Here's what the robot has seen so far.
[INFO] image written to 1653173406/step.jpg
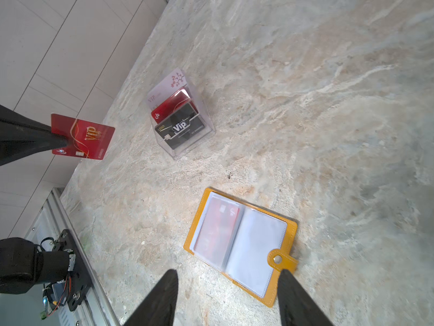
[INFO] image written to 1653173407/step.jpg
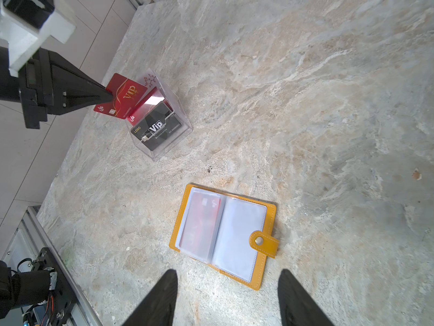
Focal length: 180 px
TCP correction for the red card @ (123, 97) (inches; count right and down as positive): (-6.5, -2.3)
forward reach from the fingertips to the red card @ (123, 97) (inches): 10.7
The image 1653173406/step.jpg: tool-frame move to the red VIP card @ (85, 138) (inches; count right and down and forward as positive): (-6.3, -1.1, 6.0)
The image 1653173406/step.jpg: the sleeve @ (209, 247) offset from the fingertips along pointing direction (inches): 5.6
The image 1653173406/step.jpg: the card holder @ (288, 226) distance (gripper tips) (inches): 6.8
